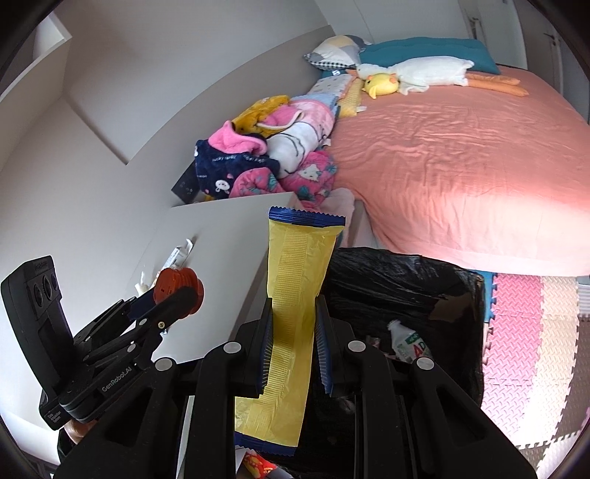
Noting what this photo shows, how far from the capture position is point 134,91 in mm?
462

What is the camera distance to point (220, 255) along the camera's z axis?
0.397 meters

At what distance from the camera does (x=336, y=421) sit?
382 mm

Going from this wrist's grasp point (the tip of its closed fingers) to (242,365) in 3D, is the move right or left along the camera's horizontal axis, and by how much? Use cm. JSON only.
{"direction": "left", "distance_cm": 2.0}

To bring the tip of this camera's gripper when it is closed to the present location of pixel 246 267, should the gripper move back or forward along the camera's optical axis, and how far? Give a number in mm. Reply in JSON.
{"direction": "forward", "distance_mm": 221}

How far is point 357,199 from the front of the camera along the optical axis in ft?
2.434

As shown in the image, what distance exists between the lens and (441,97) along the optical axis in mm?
789

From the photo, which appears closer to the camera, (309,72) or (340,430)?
(340,430)

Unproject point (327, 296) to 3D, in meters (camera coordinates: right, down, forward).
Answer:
(0.074, 0.110, 0.506)

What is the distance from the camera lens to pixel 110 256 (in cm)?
50.8

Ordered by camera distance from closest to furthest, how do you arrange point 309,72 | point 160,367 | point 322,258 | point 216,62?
point 160,367
point 322,258
point 216,62
point 309,72

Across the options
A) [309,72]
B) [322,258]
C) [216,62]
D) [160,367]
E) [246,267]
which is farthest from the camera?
[309,72]

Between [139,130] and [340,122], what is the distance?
0.904 metres

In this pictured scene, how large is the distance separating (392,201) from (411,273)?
1.399ft

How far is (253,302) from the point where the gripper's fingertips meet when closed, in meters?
0.215

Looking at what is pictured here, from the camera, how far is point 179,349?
0.321 metres

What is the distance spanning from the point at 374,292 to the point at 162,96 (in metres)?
0.884

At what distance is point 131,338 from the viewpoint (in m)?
0.108

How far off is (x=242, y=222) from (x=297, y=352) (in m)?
0.345

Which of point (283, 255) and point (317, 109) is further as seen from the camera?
point (317, 109)

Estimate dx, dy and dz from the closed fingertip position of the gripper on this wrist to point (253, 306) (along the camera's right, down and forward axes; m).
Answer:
(-0.064, 0.052, 0.198)

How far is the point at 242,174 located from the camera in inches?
22.47

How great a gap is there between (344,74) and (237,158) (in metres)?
1.208

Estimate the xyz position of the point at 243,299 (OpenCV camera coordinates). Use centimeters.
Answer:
(-7.5, 7.5, 31.8)

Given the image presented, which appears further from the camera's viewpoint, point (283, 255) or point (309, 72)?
point (309, 72)

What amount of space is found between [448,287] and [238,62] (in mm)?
1188

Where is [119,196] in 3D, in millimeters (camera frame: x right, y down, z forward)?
(-526, -155, 514)
